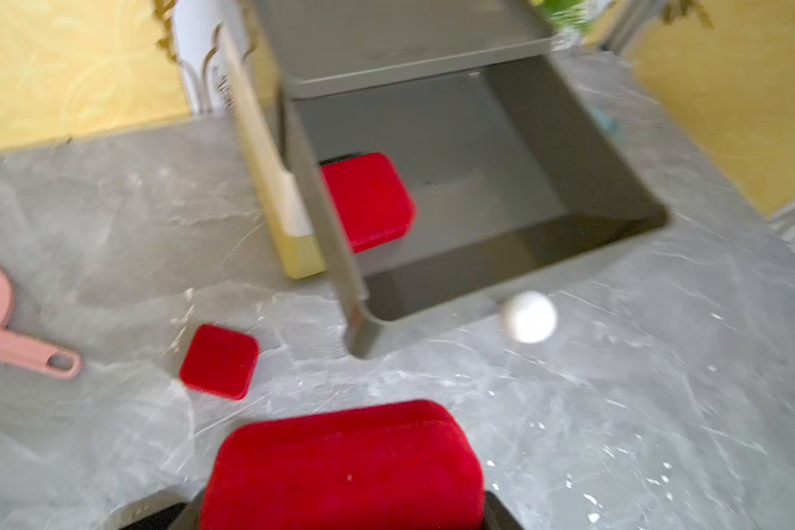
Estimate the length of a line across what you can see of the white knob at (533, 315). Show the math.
Real size ≈ 2.9 cm
Edge pixels: (503, 326), (555, 309)
Size in pixels = √((555 − 503)² + (326 − 309)²) = 55 px
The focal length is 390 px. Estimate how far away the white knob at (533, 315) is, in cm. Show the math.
Depth = focal length × real size ÷ size in pixels = 390 × 2.9 ÷ 55 = 20.6 cm
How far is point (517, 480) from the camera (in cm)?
34.6
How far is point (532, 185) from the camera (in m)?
0.29
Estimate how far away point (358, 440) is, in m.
0.08
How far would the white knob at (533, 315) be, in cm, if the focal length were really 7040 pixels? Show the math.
Depth = focal length × real size ÷ size in pixels = 7040 × 2.9 ÷ 55 = 371.2 cm
